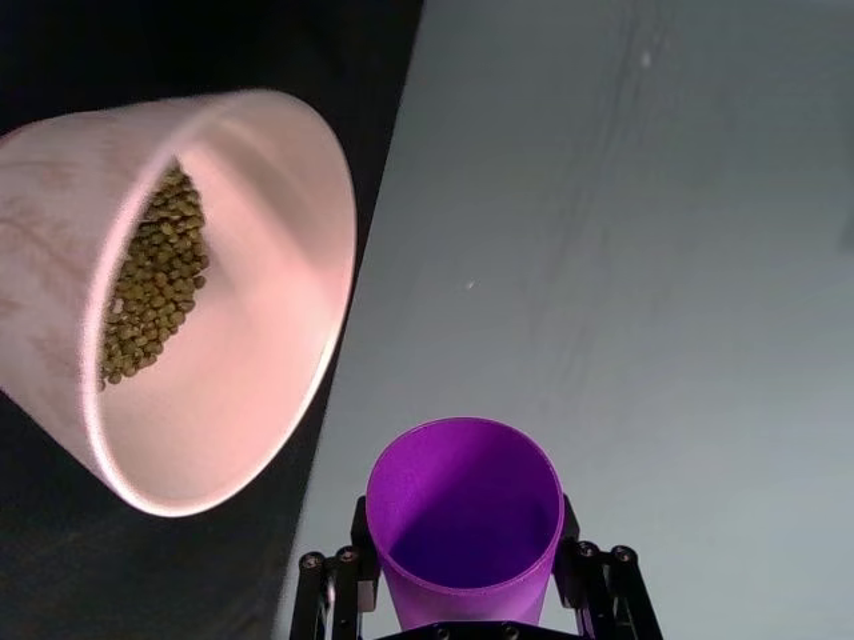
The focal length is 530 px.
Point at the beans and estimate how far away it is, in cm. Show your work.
Pixel: (151, 286)
Opposite edges: (124, 378), (194, 186)
Apparent span = √((194 − 124)² + (378 − 186)²) = 204 px
True span ≈ 7.9 cm
Distance = focal length × true span ÷ apparent span = 530 × 7.9 ÷ 204 = 20.5 cm
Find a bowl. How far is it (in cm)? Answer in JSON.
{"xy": [268, 255], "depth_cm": 22.4}
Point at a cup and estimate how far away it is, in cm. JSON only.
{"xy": [466, 512], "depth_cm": 16.7}
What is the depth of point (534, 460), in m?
0.15
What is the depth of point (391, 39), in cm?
36.8
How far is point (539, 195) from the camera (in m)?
0.68
